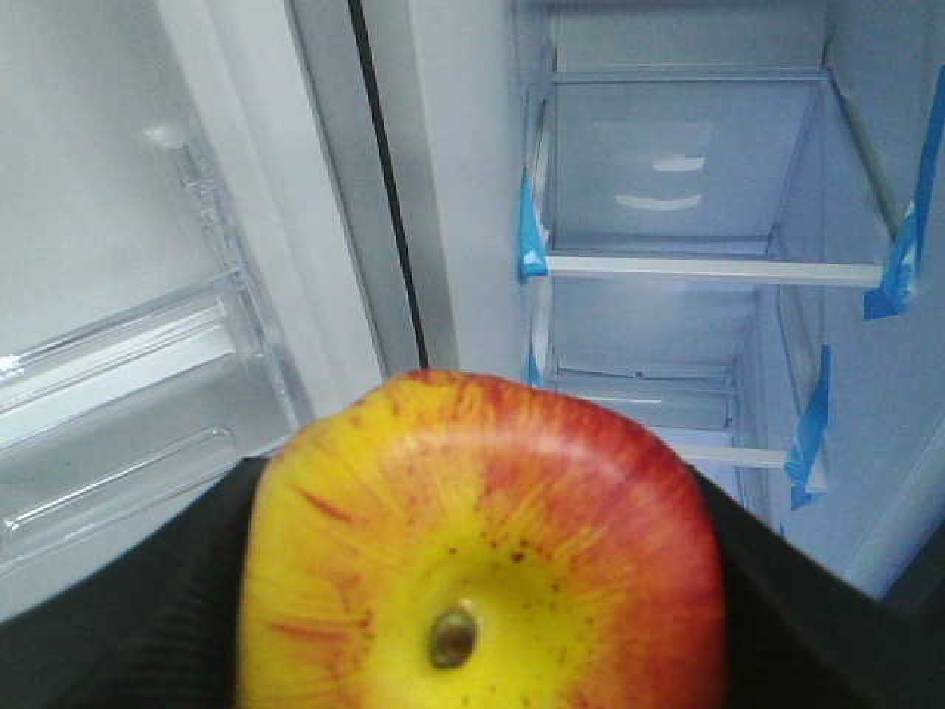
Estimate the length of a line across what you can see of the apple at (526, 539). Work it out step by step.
Real size ≈ 5.5 cm
Edge pixels: (250, 539), (713, 539)
Size in pixels = 713 − 250 = 463 px
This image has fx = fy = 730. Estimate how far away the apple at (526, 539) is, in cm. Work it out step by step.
Distance from the camera = focal length × real size ÷ size in pixels = 730 × 5.5 ÷ 463 = 8.7 cm
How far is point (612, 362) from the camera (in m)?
1.165
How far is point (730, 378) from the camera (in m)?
1.136
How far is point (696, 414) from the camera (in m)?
1.146
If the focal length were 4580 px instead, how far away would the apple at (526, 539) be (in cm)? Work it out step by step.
Distance from the camera = focal length × real size ÷ size in pixels = 4580 × 5.5 ÷ 463 = 54.4 cm
